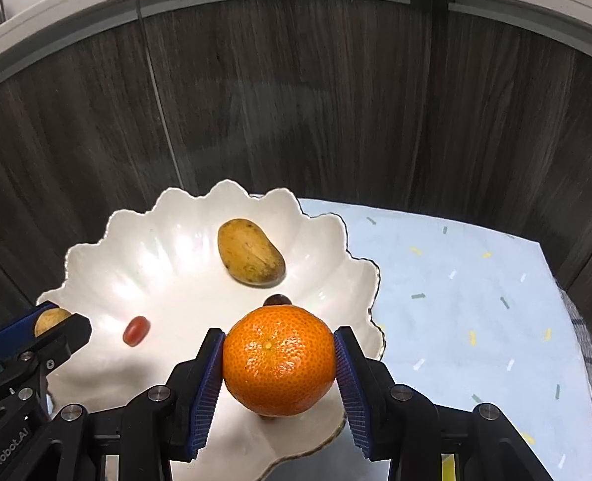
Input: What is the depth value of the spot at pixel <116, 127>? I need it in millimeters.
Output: 338 millimeters.
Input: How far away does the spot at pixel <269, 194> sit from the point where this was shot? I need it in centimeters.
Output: 29.6 centimeters.
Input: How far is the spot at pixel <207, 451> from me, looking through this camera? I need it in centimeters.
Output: 17.0 centimeters.
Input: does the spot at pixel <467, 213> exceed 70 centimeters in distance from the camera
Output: No.
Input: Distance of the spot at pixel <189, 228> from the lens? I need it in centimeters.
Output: 30.7 centimeters.
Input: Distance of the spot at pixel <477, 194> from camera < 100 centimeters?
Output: Yes.
